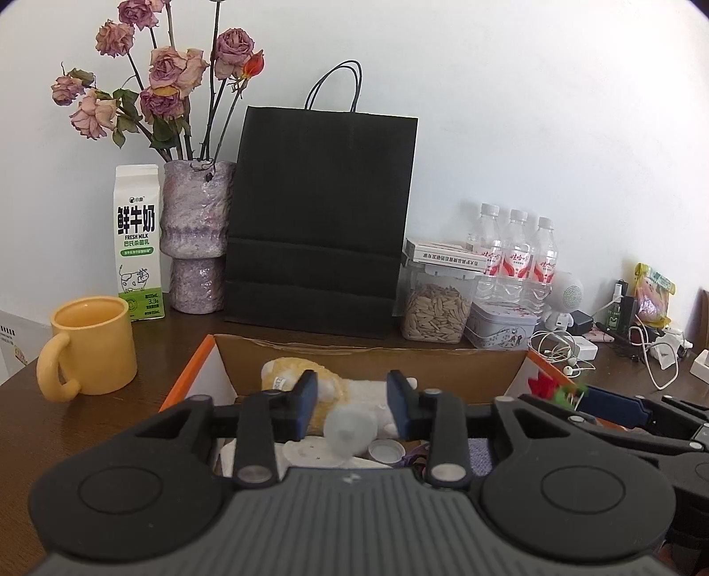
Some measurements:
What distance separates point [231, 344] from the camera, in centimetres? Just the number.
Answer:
27.8
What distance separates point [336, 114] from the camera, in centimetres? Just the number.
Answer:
41.8
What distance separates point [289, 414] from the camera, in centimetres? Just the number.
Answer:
9.1
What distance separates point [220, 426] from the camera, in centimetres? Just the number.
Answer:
8.6
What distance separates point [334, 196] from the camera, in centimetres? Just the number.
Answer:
44.2
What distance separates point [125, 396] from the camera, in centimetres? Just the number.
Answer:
26.3
